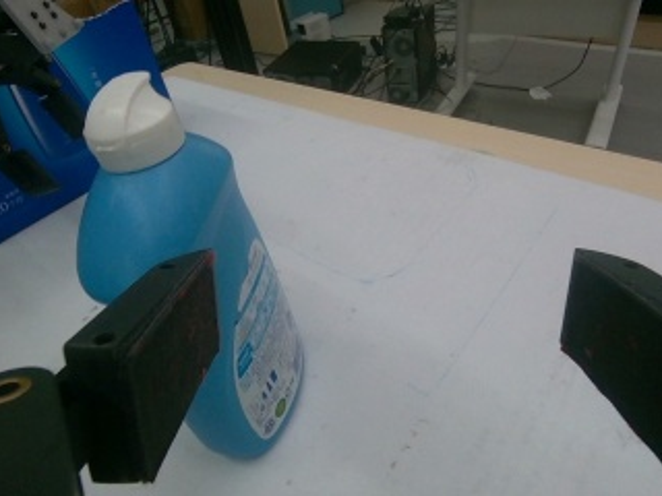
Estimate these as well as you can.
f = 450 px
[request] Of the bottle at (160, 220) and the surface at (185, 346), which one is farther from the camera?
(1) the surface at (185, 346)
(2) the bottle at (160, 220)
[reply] 2
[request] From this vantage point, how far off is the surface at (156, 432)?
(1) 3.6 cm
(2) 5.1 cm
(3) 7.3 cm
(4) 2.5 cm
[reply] 3
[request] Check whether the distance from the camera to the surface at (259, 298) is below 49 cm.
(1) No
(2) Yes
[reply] 2
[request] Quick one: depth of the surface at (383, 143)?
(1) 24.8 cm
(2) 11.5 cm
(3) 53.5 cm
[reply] 3
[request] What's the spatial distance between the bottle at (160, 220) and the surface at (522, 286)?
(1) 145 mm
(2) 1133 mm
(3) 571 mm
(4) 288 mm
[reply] 4
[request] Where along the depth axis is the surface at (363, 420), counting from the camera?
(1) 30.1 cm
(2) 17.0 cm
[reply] 1
